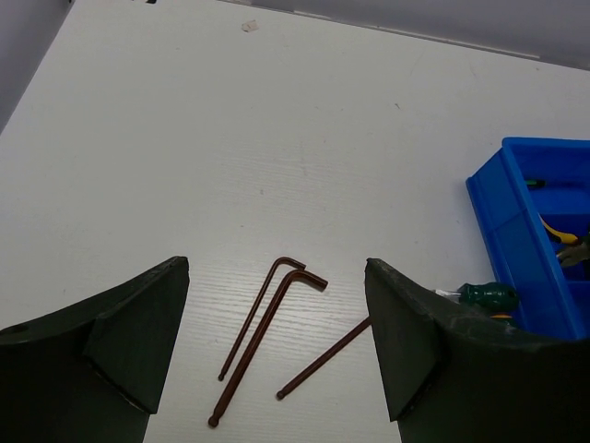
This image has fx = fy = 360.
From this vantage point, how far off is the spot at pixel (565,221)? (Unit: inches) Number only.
17.0

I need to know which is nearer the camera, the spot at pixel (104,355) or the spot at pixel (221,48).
spot at pixel (104,355)

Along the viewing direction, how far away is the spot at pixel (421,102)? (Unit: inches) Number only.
21.7

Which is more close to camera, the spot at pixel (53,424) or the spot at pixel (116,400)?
spot at pixel (53,424)

